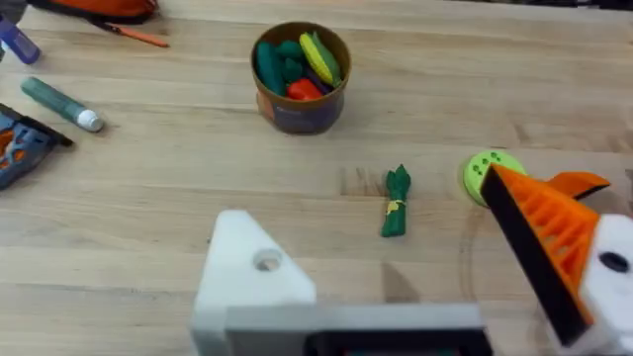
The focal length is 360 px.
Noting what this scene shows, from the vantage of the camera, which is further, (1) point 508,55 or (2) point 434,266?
(1) point 508,55

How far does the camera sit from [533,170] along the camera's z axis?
0.601m

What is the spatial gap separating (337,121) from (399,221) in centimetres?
22.3

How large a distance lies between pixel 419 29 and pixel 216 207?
1.923 ft

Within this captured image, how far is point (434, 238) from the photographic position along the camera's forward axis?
1.726 feet

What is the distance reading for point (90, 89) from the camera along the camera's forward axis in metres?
0.645

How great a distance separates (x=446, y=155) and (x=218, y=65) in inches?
17.96

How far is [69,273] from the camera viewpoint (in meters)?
0.469

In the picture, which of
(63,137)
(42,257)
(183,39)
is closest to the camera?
(42,257)

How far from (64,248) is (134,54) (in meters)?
0.392

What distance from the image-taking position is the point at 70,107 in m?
0.550

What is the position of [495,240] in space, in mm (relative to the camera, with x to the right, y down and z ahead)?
(266, 87, 529)

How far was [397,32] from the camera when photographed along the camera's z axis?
0.779 meters

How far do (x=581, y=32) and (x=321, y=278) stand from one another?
0.832 meters

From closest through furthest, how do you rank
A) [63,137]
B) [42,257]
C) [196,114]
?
1. [42,257]
2. [63,137]
3. [196,114]

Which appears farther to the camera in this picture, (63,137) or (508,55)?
(508,55)

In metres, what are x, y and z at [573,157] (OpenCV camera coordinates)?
(0.450, -0.042, 0.624)

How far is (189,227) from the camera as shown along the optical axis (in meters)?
0.515

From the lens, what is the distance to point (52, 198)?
52.3 centimetres

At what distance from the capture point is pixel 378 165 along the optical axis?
0.592 m

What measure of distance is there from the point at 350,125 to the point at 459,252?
0.274 m

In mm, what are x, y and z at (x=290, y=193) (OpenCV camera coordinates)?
(-36, 18, 554)

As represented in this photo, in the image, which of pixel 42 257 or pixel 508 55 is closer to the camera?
pixel 42 257
